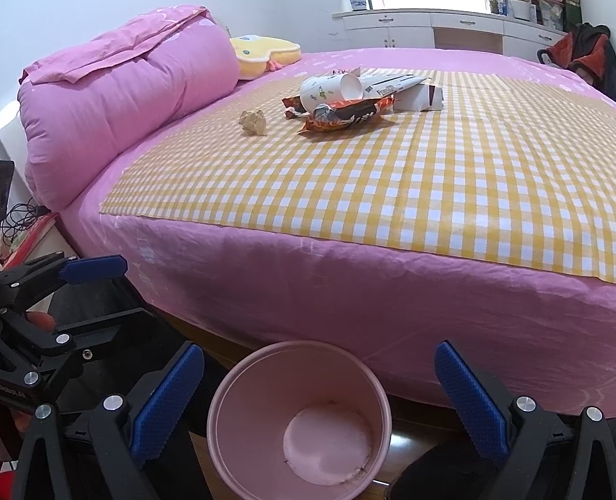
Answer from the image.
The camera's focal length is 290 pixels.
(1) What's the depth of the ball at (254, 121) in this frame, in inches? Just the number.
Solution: 16.6
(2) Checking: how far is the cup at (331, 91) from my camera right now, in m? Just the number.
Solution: 0.381
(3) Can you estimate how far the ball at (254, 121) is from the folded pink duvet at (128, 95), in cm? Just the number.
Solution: 45.1
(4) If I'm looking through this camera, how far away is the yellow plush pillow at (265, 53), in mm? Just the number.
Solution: 1031
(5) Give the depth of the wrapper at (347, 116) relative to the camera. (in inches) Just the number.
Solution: 13.3
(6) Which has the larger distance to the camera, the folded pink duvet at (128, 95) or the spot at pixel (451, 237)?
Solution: folded pink duvet at (128, 95)
